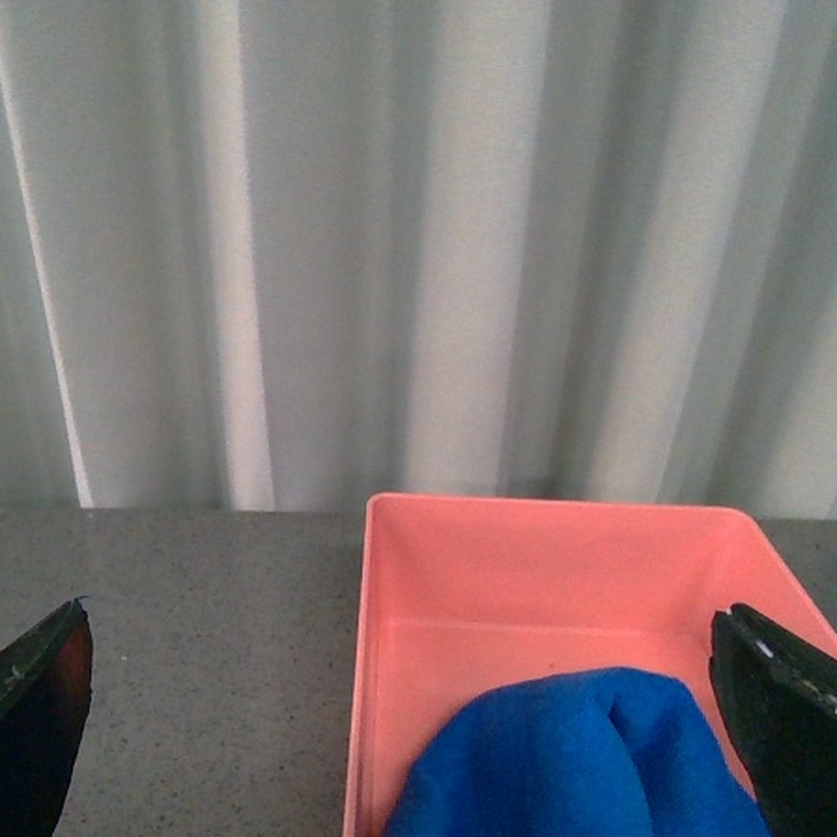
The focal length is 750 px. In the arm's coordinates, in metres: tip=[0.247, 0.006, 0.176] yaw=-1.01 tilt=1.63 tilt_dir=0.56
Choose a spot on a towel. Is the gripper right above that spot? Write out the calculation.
Towel: pixel (580, 787)
Spot straight below the gripper: below the picture
Error right in the picture ≈ 0.096 m
Error up in the picture ≈ 0.145 m
Picture right, in the arm's axes = (cos(yaw), sin(yaw)) = (cos(-1.01), sin(-1.01)) = (0.532, -0.847)
Picture up, in the arm's axes = (-sin(yaw), cos(yaw)) = (0.847, 0.532)
Move = error right * picture right + error up * picture up = 0.096 * (0.532, -0.847) + 0.145 * (0.847, 0.532) = (0.174, -0.004) m
New position = tip + move = (0.247, 0.006) + (0.174, -0.004) = (0.421, 0.002) m
Length of the move = sqrt(0.174^2 + (-0.004)^2) = 0.174 m
Lined up (within 0.02 m)? 0.174 >= 0.02, so no
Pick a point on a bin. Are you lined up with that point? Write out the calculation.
Bin: pixel (477, 581)
Spot straight below the gripper: below the picture
Error right in the picture ≈ 0.085 m
Error up in the picture ≈ 0.335 m
Picture right, in the arm's axes = (cos(yaw), sin(yaw)) = (cos(-1.01), sin(-1.01)) = (0.532, -0.847)
Picture up, in the arm's axes = (-sin(yaw), cos(yaw)) = (0.847, 0.532)
Move = error right * picture right + error up * picture up = 0.085 * (0.532, -0.847) + 0.335 * (0.847, 0.532) = (0.329, 0.106) m
New position = tip + move = (0.247, 0.006) + (0.329, 0.106) = (0.576, 0.112) m
Length of the move = sqrt(0.329^2 + 0.106^2) = 0.346 m
Lined up (within 0.02 m)? 0.346 >= 0.02, so no
